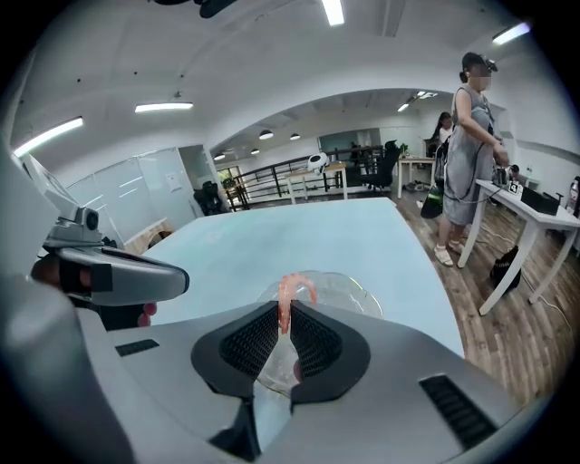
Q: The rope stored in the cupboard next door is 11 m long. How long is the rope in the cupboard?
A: The rope is 11 m long.
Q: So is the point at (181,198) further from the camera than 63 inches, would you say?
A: Yes
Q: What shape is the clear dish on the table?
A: Round
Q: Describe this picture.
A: A gripper holds a curled pink item over a clear dish on a light blue table, in a large room where a person in a grey dress stands at a white desk.
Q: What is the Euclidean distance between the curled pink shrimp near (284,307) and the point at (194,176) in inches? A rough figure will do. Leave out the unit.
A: 175
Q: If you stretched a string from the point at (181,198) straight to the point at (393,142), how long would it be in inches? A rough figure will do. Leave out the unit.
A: 179
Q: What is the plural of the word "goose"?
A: The plural of "goose" is "geese".
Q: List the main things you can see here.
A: Gripper, pink curled item, clear dish, light blue table, people, white desks, office chair, ceiling lights
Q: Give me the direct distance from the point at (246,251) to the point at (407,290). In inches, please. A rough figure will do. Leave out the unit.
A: 14
